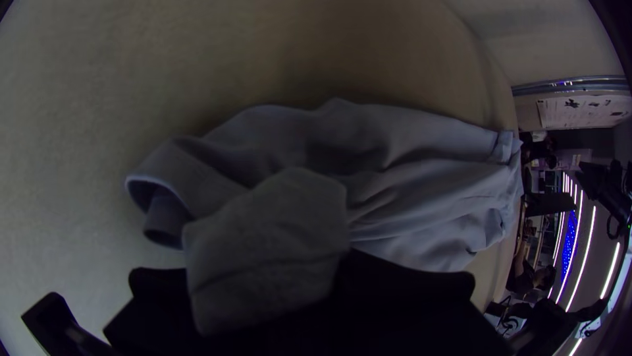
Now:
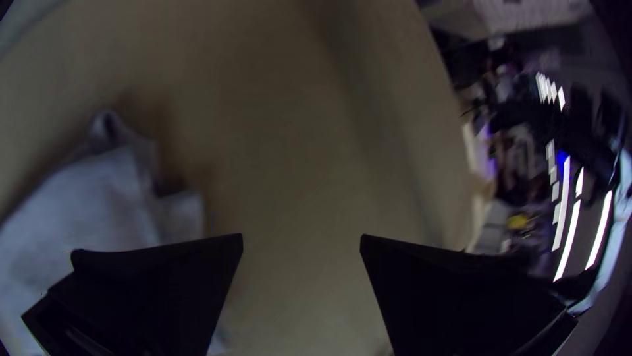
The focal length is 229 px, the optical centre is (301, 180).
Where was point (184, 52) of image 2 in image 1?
[446, 65]
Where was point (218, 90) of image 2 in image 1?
[461, 110]
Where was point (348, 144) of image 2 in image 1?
hidden
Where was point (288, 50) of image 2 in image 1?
[480, 104]
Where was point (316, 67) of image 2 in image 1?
[487, 124]
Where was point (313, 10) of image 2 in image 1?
[483, 79]
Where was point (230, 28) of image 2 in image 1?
[461, 67]
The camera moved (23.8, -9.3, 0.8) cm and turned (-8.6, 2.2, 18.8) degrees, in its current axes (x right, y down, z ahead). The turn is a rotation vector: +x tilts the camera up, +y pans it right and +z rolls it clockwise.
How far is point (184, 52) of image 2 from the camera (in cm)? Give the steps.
Match in image 1: (446, 65)
Lens distortion: too large to triangulate
Depth by eye ≈ 18.9 cm
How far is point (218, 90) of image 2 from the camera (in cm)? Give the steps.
Match in image 1: (461, 110)
Lens distortion: too large to triangulate
Depth by eye ≈ 21.1 cm
